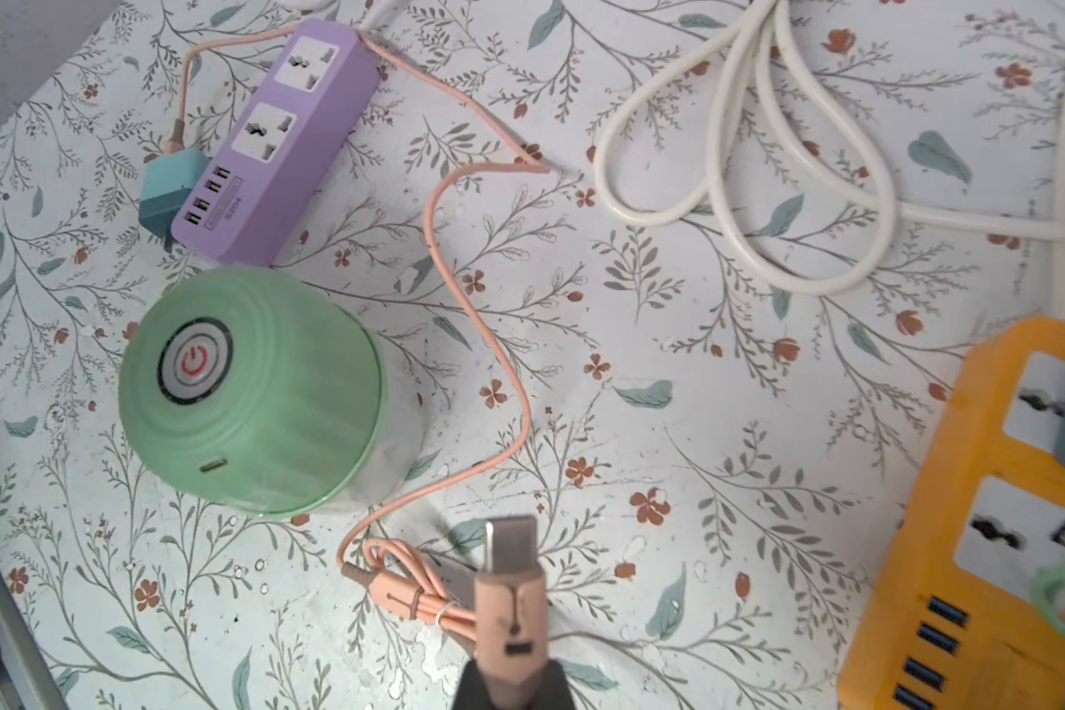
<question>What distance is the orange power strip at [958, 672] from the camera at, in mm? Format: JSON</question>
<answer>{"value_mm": 178}</answer>
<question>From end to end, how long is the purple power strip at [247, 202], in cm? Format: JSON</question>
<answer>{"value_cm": 15.7}</answer>
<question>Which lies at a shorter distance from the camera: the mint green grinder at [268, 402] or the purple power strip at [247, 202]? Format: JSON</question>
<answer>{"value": "mint green grinder"}</answer>
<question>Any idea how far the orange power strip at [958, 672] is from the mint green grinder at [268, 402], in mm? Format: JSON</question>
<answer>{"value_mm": 248}</answer>
